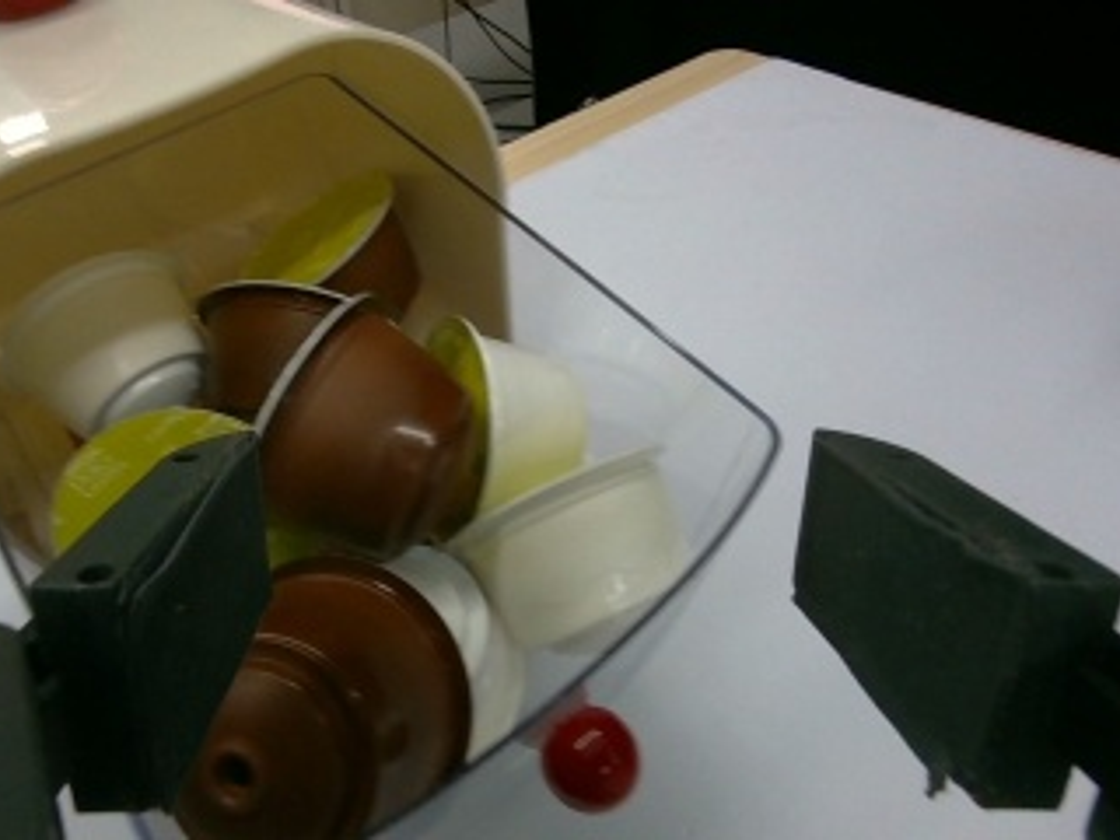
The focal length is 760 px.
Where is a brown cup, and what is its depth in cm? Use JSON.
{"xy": [372, 481], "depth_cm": 13.3}
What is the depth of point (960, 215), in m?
0.42
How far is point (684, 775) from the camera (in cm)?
24.0
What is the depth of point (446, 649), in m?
0.13
